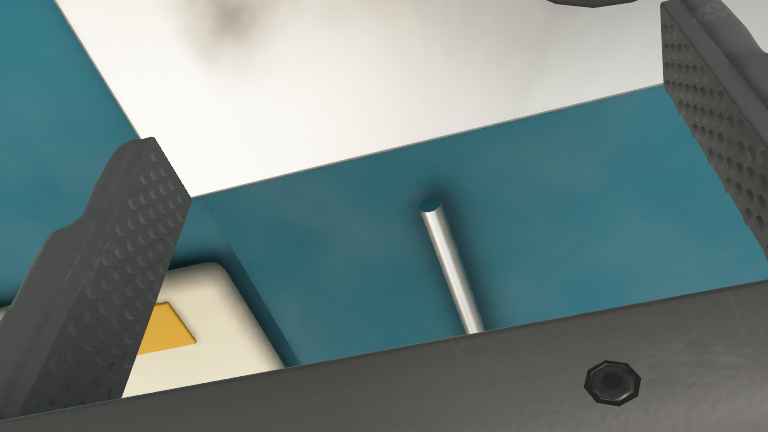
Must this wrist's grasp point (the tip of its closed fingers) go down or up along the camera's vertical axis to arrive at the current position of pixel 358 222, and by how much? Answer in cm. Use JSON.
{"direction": "down", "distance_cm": 2.5}

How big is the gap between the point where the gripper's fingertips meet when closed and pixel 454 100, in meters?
0.043

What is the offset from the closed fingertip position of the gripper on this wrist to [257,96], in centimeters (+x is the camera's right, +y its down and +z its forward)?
(-3.9, -1.0, 3.9)

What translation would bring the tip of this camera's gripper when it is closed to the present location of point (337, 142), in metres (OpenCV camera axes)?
(-0.017, 0.002, 0.048)

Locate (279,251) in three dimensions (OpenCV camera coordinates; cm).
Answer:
(-3.5, 1.2, 23.1)

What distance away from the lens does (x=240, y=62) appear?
0.607 feet

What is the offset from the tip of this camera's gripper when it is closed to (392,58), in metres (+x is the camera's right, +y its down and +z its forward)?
(-0.001, -0.019, 0.031)

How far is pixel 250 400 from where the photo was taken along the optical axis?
0.072 meters

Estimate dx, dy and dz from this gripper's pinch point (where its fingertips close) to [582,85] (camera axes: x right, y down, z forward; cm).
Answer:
(5.0, -1.2, 3.6)

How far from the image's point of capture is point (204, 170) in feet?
0.683

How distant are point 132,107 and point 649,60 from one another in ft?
0.467

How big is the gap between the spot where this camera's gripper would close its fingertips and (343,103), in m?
0.044

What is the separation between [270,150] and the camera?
203 mm

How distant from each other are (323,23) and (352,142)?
0.122 feet

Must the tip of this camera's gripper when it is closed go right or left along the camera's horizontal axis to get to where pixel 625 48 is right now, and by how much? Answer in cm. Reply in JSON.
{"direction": "right", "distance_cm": 6.0}

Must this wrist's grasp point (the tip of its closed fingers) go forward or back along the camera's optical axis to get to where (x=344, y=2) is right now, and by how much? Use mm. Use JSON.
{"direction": "forward", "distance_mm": 21}

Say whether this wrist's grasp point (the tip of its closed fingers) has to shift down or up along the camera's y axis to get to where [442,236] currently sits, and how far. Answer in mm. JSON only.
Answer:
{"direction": "down", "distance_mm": 30}

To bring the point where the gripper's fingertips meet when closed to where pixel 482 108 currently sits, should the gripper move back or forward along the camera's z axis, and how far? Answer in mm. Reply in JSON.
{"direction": "forward", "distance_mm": 41}

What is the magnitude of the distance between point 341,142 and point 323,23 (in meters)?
0.037

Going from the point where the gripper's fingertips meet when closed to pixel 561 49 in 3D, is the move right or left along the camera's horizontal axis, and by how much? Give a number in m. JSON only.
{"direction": "right", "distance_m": 0.043}
